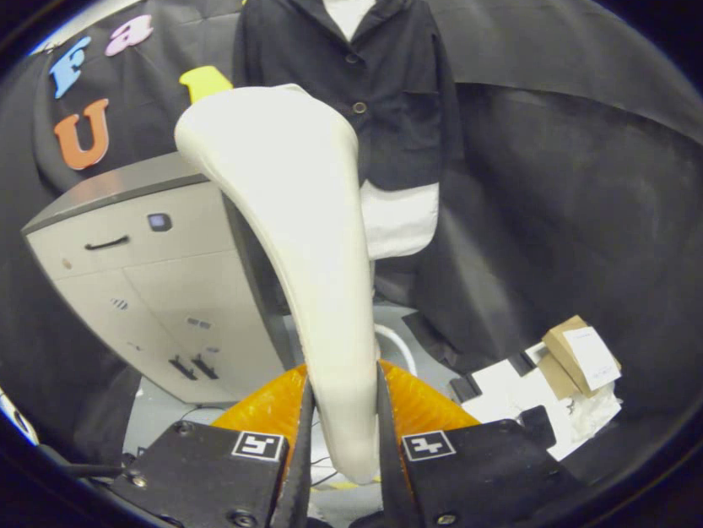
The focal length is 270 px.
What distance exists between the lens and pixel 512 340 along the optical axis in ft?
2.382

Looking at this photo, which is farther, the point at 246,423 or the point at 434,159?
the point at 434,159

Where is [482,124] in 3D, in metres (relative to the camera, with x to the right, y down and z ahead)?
(0.336, -0.405, 0.547)

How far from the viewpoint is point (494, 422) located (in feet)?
0.216

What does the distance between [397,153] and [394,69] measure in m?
0.160

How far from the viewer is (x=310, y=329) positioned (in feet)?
0.360

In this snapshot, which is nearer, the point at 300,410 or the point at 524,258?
the point at 300,410

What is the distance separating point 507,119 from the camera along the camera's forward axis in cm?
47.4

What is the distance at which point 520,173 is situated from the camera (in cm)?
52.8

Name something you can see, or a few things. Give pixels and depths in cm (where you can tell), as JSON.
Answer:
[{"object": "cardboard box", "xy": [575, 352]}, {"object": "cream-white garment steamer", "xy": [301, 225]}, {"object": "dark buttoned jacket", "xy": [386, 73], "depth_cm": 29.9}, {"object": "white shirt", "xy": [401, 219], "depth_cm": 47.8}]

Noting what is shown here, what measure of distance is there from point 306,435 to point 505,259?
75.7cm

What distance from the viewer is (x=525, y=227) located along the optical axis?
1.906 ft

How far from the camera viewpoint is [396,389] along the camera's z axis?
10.8 cm

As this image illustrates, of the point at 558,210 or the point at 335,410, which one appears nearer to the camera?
the point at 335,410

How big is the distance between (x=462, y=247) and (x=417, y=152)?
0.484 metres

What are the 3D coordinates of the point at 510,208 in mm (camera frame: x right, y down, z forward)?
(409, -161, 601)

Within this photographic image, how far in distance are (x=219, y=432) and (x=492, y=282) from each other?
831 mm

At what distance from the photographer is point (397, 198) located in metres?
0.451
